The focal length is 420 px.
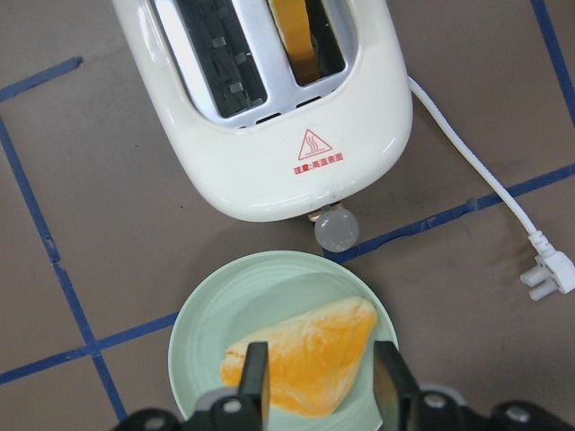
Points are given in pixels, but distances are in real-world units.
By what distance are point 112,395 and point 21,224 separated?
0.179 metres

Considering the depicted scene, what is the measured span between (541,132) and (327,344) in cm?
25.2

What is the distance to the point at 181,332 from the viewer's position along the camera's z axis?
0.361 metres

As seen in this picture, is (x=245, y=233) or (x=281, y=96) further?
(x=245, y=233)

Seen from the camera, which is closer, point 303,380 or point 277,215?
point 277,215

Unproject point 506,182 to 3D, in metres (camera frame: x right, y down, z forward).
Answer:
(0.183, -0.026, 0.355)

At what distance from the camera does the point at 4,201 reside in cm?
37.6

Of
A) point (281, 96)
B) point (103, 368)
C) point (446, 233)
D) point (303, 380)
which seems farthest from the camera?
point (103, 368)

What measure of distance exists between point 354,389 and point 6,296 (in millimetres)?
331

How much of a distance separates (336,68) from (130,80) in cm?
22.3

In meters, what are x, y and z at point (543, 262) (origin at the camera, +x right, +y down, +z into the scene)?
(0.209, 0.042, 0.345)

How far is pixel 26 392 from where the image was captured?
0.390m

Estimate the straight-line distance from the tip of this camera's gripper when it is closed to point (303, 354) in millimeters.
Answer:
178

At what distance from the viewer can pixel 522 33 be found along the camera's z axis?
1.132ft

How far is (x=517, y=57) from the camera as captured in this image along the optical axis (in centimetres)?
34.7

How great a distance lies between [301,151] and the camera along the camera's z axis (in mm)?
208

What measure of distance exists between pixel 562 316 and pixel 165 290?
1.157ft

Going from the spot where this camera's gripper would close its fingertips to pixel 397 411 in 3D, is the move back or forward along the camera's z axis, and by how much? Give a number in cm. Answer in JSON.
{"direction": "back", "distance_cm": 3.9}

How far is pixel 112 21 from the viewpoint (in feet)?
1.181

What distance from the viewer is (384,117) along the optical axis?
20.8 centimetres

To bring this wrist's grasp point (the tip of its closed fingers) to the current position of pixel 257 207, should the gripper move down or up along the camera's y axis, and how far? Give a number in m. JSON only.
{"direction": "up", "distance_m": 0.063}

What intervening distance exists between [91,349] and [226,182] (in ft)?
0.890

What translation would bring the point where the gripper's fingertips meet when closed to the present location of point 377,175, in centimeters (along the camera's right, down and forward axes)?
(3.3, -7.9, 5.6)

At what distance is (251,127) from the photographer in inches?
8.22

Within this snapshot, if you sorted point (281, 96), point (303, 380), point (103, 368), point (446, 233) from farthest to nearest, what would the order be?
point (103, 368), point (446, 233), point (303, 380), point (281, 96)

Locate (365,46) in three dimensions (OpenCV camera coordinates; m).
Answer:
(0.036, -0.083, 0.206)
